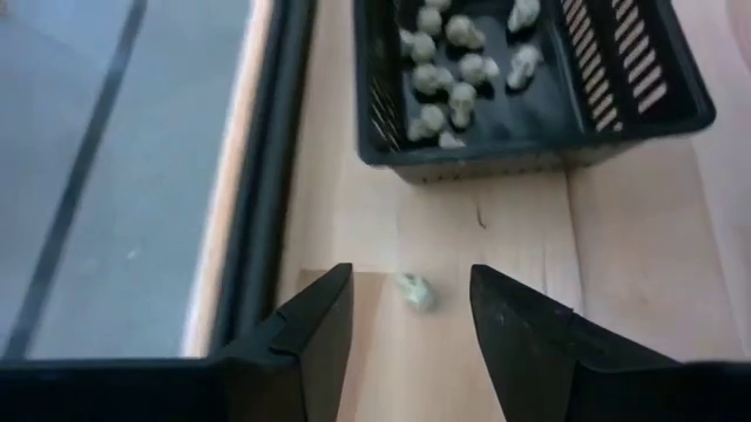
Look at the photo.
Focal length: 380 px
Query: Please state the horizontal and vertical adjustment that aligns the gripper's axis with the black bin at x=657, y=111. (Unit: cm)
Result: 8.8cm right, 4.4cm up
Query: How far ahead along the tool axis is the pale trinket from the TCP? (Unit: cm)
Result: 4.2cm
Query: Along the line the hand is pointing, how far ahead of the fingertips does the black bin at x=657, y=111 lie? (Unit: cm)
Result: 4.1cm
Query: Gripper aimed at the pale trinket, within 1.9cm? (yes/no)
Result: no
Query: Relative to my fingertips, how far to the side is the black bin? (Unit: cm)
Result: 8.8cm right
